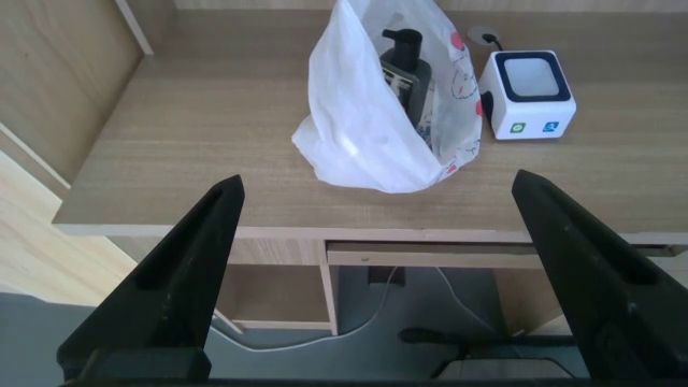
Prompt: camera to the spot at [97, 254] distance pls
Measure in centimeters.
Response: Roughly 65.9 cm from the viewpoint.

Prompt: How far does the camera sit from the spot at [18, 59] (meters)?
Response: Around 0.408 m.

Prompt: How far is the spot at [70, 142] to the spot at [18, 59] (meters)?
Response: 0.113 m or so.

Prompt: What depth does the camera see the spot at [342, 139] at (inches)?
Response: It's roughly 15.9 in from the lens.

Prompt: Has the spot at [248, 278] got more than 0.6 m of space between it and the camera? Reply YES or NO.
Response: YES

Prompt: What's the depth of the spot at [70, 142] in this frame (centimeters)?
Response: 48.5 cm.

